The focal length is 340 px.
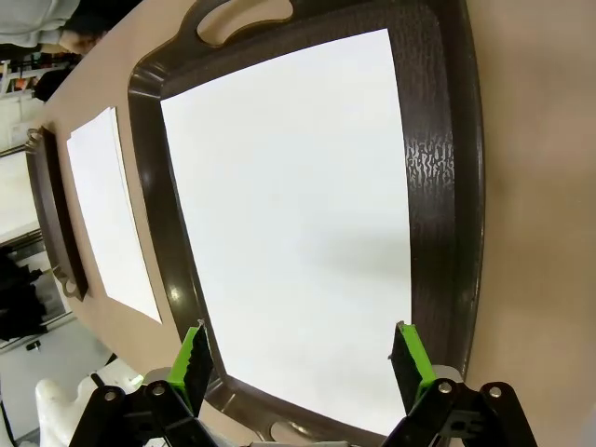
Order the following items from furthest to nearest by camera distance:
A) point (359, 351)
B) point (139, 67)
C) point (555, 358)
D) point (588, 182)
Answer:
point (139, 67) > point (359, 351) > point (555, 358) > point (588, 182)

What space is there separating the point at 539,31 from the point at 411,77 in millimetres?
75

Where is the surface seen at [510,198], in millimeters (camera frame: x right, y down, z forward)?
(108, -18, 147)

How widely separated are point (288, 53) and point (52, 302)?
4572 millimetres

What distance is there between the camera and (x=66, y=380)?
3.39 m

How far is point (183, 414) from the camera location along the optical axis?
8.2cm

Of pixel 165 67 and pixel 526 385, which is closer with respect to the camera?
pixel 526 385

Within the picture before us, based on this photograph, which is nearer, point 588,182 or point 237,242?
point 588,182

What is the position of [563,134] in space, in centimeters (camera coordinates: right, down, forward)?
(12.8, -4.8, 12.2)

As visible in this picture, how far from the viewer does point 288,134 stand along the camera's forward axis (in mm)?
209

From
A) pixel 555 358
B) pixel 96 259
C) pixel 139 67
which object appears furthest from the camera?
pixel 96 259

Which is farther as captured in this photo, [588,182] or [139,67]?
[139,67]

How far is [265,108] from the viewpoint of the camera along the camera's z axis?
0.698 feet

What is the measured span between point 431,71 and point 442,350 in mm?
162

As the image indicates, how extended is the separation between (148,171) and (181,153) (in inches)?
1.65

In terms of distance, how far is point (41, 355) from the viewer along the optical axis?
315.1 centimetres

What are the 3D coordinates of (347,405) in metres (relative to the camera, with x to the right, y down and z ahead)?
(0.040, 0.144, 0.255)

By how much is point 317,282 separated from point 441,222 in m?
0.10

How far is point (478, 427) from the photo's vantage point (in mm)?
79

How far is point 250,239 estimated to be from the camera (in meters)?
0.26

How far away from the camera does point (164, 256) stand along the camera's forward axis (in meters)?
0.32

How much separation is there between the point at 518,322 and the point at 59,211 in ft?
2.41

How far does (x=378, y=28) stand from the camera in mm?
153
